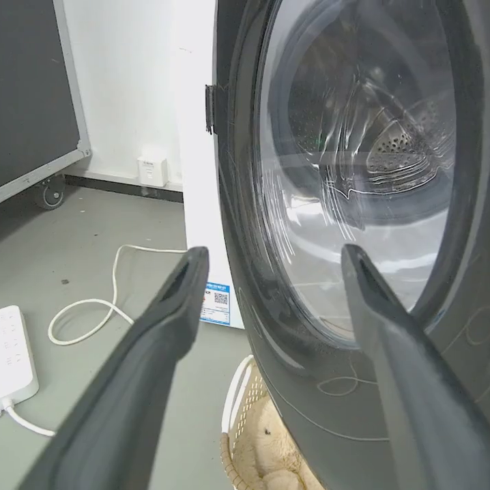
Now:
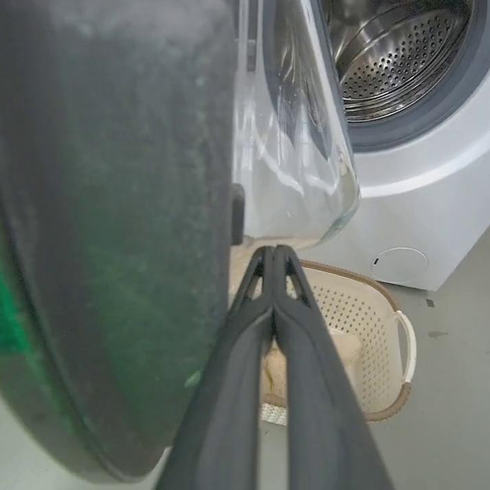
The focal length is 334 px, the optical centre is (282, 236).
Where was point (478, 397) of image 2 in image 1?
out of view
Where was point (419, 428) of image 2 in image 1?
out of view
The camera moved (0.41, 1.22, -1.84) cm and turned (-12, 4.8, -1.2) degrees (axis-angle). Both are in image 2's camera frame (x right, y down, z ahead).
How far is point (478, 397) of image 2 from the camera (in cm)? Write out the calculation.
Same point in image 1: out of view, so can't triangulate
Estimated depth ≈ 60.4 cm
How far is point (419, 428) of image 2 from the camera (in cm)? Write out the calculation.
Same point in image 1: out of view, so can't triangulate
Estimated depth ≈ 55.1 cm
